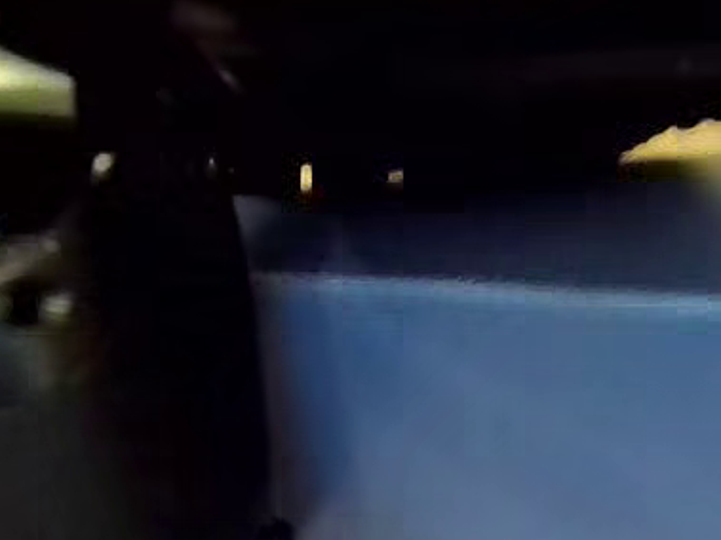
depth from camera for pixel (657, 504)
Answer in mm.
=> about 63 mm
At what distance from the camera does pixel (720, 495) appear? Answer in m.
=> about 0.063 m
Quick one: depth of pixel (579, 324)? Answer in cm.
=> about 5.6 cm
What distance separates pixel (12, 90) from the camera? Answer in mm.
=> about 50 mm
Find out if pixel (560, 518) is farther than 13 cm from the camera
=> nope
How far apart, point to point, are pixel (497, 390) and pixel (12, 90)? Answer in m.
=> about 0.053 m
